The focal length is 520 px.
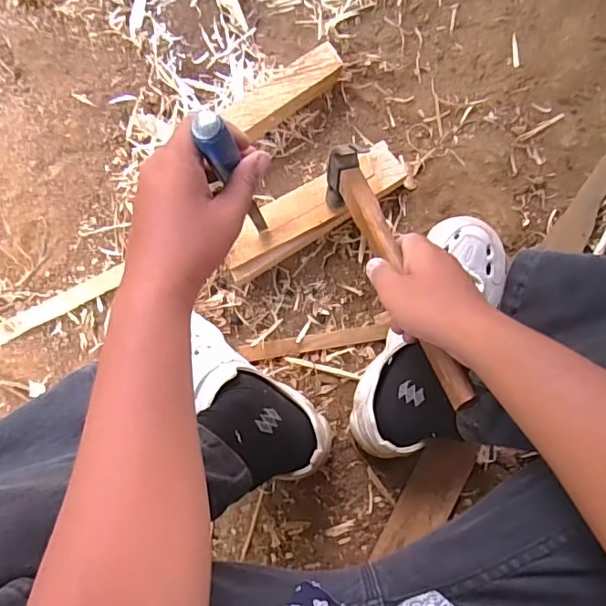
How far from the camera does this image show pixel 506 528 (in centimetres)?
34.4

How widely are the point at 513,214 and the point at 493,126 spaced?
0.359ft

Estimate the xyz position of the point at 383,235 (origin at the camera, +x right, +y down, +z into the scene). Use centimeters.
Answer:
(7.3, -6.1, 46.6)

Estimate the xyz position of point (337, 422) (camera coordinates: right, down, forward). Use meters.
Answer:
(0.041, 0.142, 0.617)

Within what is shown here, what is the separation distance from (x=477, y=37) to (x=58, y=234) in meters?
0.56

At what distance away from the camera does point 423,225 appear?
2.038 feet

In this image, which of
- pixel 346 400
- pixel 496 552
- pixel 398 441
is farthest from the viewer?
pixel 346 400

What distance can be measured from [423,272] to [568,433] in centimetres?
15.4

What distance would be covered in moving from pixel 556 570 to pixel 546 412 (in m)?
0.10

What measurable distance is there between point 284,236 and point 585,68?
431mm

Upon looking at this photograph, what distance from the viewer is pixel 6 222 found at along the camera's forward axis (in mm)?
598

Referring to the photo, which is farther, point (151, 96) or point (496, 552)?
point (151, 96)

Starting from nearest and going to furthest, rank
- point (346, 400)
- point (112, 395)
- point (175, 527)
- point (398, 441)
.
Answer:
1. point (175, 527)
2. point (112, 395)
3. point (398, 441)
4. point (346, 400)

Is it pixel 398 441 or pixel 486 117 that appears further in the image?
pixel 486 117

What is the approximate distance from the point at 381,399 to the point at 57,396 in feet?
1.01

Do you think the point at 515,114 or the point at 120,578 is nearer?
the point at 120,578

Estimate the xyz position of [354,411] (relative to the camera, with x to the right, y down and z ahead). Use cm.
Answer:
(6.0, 12.7, 60.4)

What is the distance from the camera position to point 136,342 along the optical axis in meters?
0.32

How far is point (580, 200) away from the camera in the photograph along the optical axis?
0.62 metres

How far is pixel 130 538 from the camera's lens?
10.31 inches

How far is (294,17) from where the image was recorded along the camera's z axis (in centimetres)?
64.8

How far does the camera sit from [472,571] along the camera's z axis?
0.34 m

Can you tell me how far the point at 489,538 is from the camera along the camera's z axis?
34.8cm
